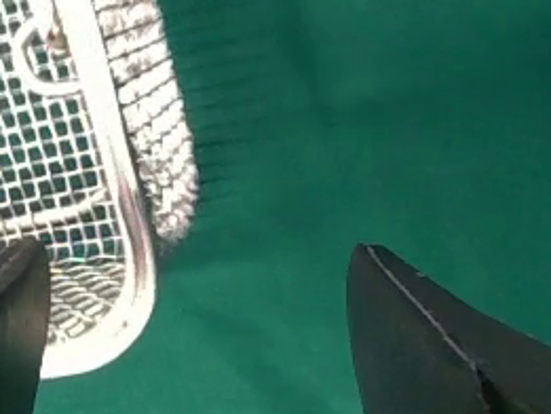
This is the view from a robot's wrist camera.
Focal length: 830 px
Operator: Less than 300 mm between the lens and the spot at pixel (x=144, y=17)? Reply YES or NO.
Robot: YES
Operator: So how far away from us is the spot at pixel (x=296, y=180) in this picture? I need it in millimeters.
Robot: About 222 mm from the camera.
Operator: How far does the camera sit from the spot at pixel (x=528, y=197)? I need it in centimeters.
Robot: Approximately 21 cm.
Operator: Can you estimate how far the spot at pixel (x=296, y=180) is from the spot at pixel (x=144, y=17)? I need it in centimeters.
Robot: My estimate is 6 cm.
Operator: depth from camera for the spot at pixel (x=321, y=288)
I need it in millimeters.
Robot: It's 230 mm away.
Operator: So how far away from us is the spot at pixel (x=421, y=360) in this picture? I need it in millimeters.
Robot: Somewhere near 99 mm.
